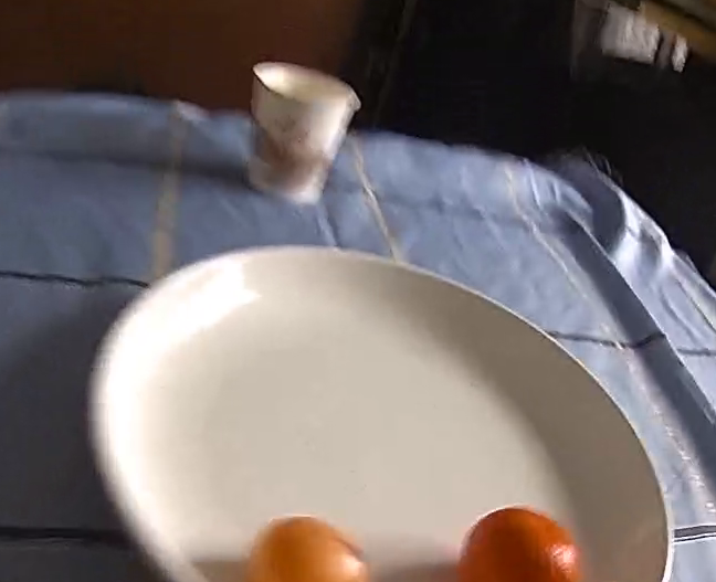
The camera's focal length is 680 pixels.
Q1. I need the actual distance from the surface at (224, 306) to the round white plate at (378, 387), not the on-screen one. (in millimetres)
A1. Approx. 85 millimeters

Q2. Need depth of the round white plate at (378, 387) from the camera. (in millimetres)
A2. Approx. 335 millimeters

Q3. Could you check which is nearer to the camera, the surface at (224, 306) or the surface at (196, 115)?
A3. The surface at (224, 306)

